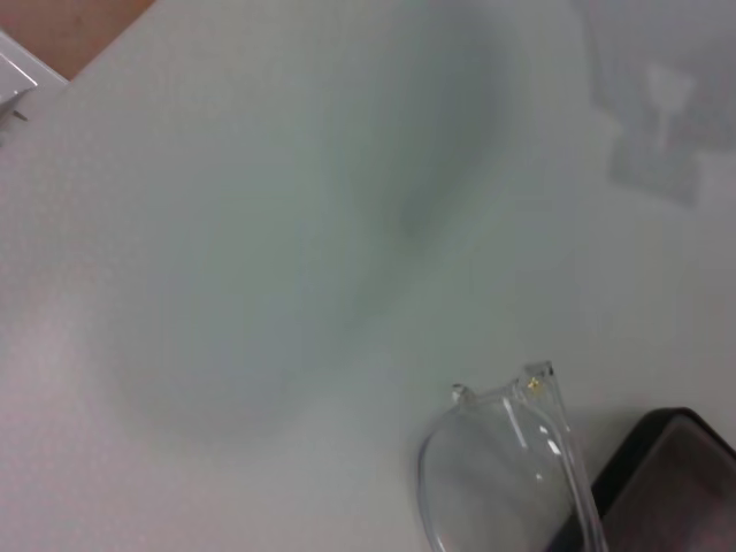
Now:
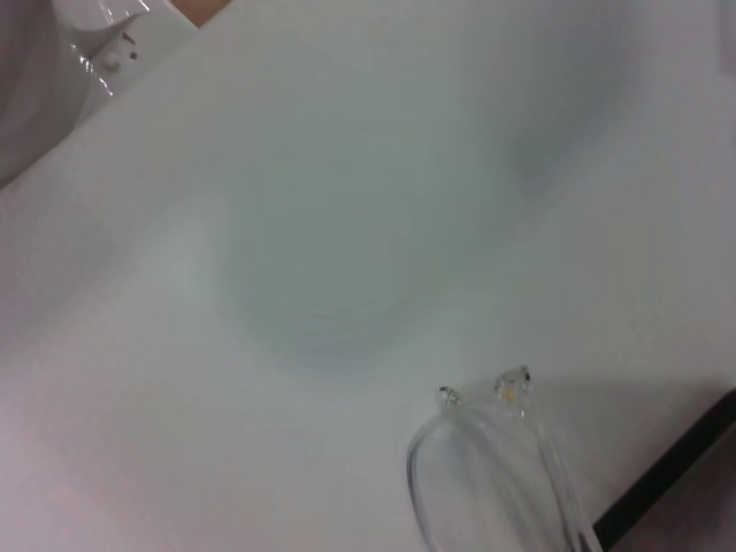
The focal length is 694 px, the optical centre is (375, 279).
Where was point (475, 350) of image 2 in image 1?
[384, 406]
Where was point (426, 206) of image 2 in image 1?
[314, 262]
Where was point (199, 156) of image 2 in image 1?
[59, 238]
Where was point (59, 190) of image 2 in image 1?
out of view
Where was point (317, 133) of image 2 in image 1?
[189, 200]
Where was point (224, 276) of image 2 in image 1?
[100, 364]
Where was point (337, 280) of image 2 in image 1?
[227, 351]
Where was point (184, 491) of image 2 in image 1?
out of view
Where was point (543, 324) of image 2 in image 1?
[451, 370]
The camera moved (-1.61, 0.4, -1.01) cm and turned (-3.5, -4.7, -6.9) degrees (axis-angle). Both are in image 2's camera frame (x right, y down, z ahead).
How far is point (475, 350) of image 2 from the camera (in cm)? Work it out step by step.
Same point in image 1: (384, 406)
Lens distortion: small
Without the rotation = (384, 406) rotated by (3.5, 4.7, 6.9) degrees = (428, 367)
Shift in x = 428 - 475 = -47 px
Pixels from centre = 428 - 375 = 53 px
Depth = (focal length × move right - pixels from centre × move ahead) / shift = (694 × (-1.61) - 53 × (-1.01)) / (-47) = (-1117.34 - (-53.53)) / (-47) = -1063.81 / (-47) = 22.6 cm
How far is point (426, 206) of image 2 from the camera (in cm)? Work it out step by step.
Same point in image 1: (314, 262)
Lens distortion: small
Without the rotation = (314, 262) rotated by (3.5, 4.7, 6.9) degrees = (376, 216)
Shift in x = 376 - 426 = -50 px
Pixels from centre = 376 - 375 = 1 px
Depth = (focal length × move right - pixels from centre × move ahead) / shift = (694 × (-1.61) - 1 × (-1.01)) / (-50) = (-1117.34 - (-1.01)) / (-50) = -1116.33 / (-50) = 22.3 cm
